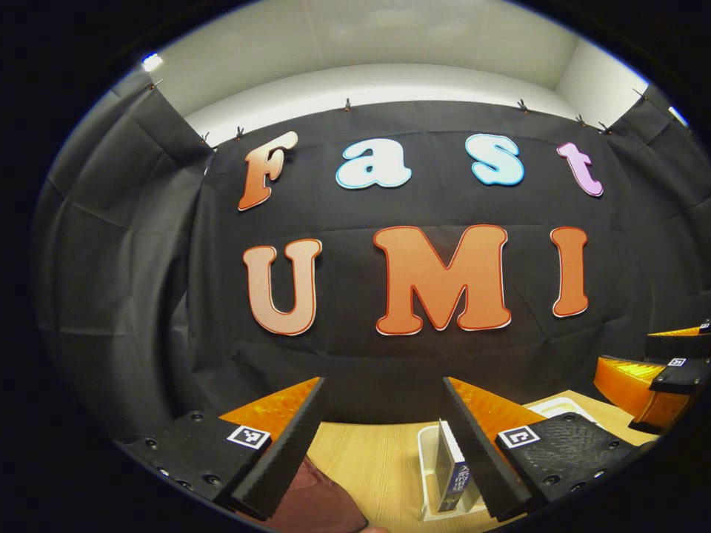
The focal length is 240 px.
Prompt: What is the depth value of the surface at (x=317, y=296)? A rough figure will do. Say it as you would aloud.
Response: Six hundred sixty-nine millimetres.

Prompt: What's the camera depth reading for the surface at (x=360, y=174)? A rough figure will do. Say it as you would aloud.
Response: Six hundred ninety-eight millimetres.

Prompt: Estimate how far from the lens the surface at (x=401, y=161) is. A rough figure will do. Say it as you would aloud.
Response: Six hundred seventy-eight millimetres.

